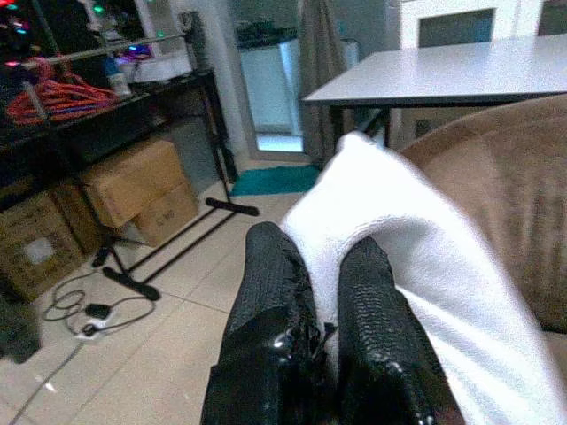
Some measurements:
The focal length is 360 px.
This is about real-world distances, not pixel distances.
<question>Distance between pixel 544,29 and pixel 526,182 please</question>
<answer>I'd say 82.6 centimeters.</answer>
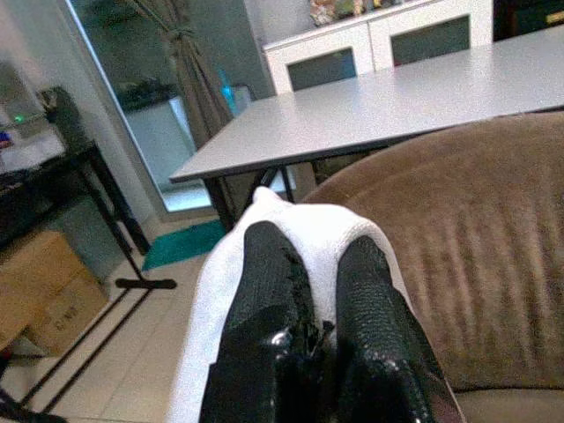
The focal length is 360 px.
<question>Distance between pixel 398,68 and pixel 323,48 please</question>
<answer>I'd say 24.9 centimeters.</answer>
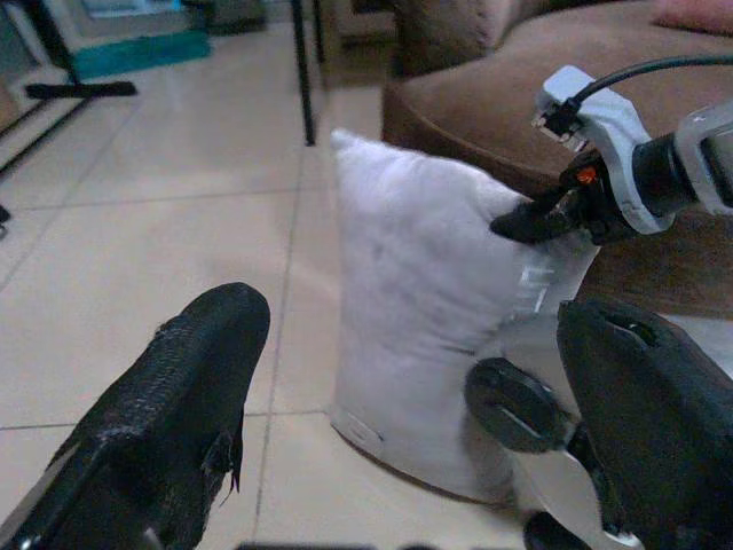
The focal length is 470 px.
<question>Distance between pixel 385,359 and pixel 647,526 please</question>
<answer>I'd say 43.8 centimeters.</answer>
